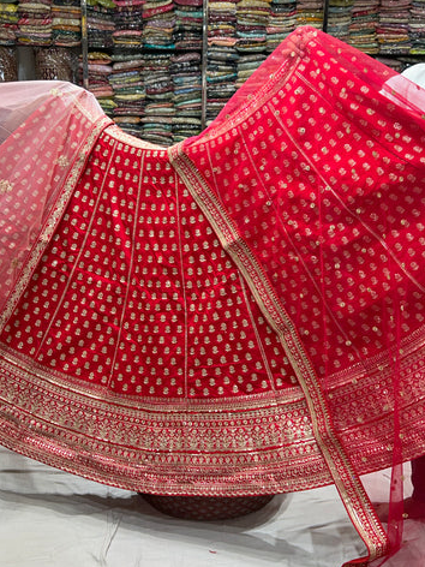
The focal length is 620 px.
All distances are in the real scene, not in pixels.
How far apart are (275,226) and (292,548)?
89cm

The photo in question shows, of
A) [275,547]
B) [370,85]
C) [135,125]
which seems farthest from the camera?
[135,125]

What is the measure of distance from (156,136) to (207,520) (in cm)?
307

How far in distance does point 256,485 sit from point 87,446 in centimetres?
46

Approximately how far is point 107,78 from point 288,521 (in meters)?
3.23

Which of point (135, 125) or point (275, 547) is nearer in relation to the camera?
point (275, 547)

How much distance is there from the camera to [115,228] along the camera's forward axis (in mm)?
1630

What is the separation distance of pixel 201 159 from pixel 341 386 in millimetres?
665

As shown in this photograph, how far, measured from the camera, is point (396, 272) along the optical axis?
1445 mm

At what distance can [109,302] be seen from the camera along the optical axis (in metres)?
1.65

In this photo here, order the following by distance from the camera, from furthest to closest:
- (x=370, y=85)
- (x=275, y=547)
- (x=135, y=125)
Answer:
1. (x=135, y=125)
2. (x=275, y=547)
3. (x=370, y=85)

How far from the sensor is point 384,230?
1.45 m

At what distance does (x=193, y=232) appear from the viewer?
1.61 metres

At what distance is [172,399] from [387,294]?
613 mm

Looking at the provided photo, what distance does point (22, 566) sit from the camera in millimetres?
1617

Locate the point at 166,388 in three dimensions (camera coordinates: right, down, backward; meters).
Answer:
(-0.12, 0.28, -1.65)

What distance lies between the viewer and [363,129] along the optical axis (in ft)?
4.74

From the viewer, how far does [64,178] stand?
1.64m

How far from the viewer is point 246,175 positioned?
5.11 feet

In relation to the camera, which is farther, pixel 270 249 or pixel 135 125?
pixel 135 125

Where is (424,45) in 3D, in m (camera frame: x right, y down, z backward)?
(1.49, -1.68, -4.40)

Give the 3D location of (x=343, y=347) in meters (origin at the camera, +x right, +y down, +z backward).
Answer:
(0.32, 0.15, -1.52)

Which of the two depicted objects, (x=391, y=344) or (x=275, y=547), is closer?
(x=391, y=344)
